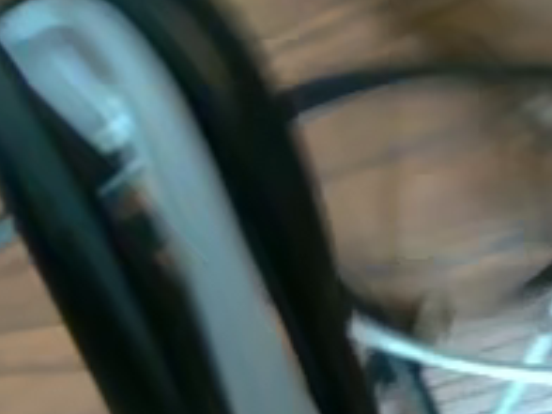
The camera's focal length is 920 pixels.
Input: So how far away from us is the spot at pixel (263, 52) in this picture?
Output: 245 millimetres
Input: I want the one farther from the camera, the spot at pixel (18, 384) or the spot at pixel (370, 52).
Output: the spot at pixel (18, 384)
Input: How much is the distance from the spot at pixel (370, 52) to the spot at pixel (263, 52)?
Output: 31 millimetres
Input: Report the depth value at the spot at pixel (418, 215).
Output: 230 millimetres
Input: Tell me the distance between the spot at pixel (485, 49) and the spot at pixel (18, 384).
Output: 187 millimetres
